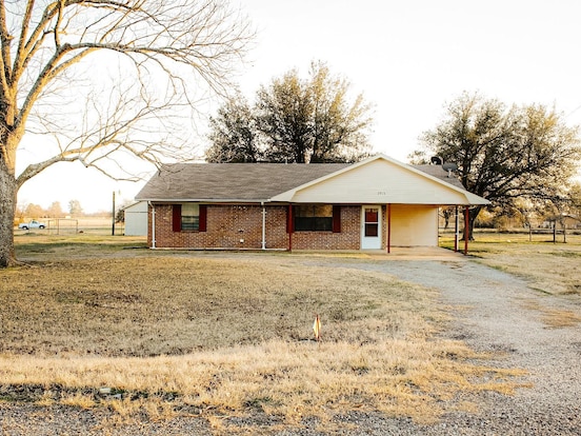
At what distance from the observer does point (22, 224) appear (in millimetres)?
52155

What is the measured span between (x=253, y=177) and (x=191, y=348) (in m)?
18.1

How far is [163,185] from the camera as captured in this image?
23.7m

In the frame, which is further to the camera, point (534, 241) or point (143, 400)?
point (534, 241)

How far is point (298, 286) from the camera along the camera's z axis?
11657 mm

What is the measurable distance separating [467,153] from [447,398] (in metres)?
34.3

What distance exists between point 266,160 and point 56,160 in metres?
26.7

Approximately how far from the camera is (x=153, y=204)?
2283 centimetres

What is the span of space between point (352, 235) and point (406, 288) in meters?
10.5

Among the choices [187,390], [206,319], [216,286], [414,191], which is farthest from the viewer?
[414,191]

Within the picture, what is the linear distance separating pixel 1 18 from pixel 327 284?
1224 centimetres

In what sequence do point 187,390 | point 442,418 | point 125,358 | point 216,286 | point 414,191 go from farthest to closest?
point 414,191
point 216,286
point 125,358
point 187,390
point 442,418

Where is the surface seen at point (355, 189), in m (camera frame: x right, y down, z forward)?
(2.87, -1.28, 21.28)

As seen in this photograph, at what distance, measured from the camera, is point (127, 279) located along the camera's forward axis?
12.5 metres

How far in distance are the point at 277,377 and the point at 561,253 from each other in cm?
2256

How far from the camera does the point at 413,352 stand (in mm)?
6071

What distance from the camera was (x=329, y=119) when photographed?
39718mm

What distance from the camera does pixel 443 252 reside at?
2254 cm

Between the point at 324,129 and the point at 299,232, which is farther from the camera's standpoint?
the point at 324,129

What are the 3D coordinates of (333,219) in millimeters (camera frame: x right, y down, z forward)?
(1973, 71, 22239)

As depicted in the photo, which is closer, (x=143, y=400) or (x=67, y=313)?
(x=143, y=400)

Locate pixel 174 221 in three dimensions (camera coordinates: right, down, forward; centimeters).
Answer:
(-542, 17, 2278)

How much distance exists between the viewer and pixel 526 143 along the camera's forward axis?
34047 mm
